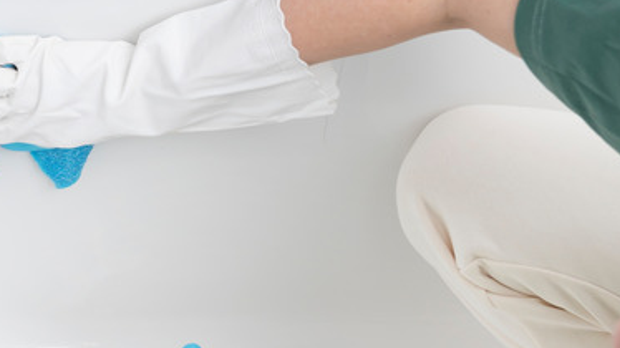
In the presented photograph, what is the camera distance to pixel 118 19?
0.81m

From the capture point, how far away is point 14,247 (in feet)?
3.13

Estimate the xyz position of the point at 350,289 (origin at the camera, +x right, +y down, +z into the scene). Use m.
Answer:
(0.04, 0.12, 1.07)

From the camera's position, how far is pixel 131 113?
0.80 m

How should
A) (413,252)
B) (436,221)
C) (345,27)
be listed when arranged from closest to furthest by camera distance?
(345,27), (436,221), (413,252)

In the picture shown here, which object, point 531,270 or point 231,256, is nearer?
point 531,270

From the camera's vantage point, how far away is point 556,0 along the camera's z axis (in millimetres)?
664

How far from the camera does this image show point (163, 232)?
0.97 m

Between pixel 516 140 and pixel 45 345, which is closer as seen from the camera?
pixel 516 140

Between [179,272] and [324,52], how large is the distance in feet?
1.10

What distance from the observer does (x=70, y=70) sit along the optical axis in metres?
0.77

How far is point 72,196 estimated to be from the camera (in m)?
0.92

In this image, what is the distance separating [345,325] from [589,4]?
539 mm

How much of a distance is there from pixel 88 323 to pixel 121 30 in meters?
0.36

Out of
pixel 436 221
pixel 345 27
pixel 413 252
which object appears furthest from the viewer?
pixel 413 252

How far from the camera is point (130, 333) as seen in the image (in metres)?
1.05

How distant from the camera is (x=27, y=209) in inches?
36.4

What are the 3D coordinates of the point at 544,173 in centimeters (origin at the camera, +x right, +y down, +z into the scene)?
(18, 0, 84)

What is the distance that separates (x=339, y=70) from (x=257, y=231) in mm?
206

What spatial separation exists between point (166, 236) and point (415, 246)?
234 mm

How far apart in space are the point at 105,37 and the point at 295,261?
328 mm

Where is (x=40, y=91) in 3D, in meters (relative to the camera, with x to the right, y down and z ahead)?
(-0.20, -0.06, 0.77)
